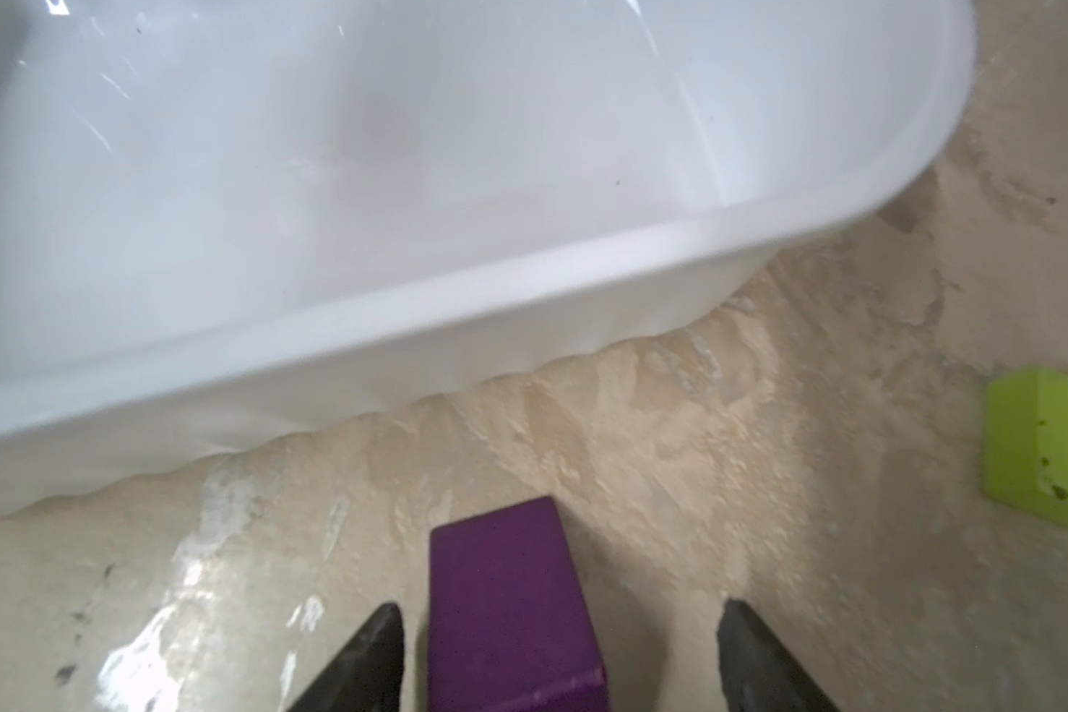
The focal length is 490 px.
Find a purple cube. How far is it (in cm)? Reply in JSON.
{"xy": [519, 684], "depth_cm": 7.9}
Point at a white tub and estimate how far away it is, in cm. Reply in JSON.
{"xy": [283, 181], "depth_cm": 13.5}
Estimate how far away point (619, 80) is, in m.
0.149
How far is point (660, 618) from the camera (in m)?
0.110
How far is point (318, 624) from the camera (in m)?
0.104
